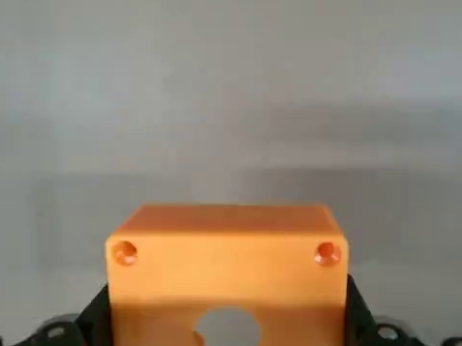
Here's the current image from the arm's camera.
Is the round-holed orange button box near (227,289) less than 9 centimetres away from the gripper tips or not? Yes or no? yes
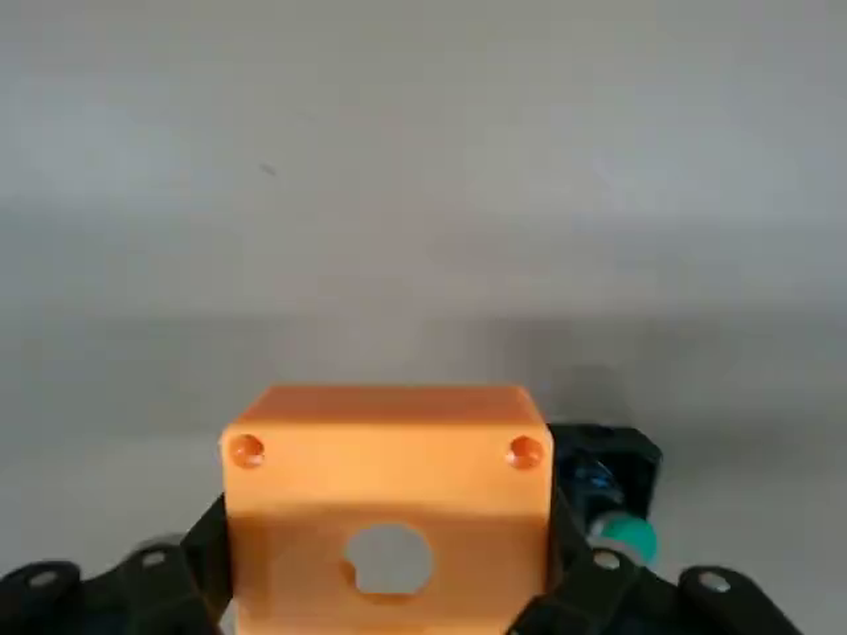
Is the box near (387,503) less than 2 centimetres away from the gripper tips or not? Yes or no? no
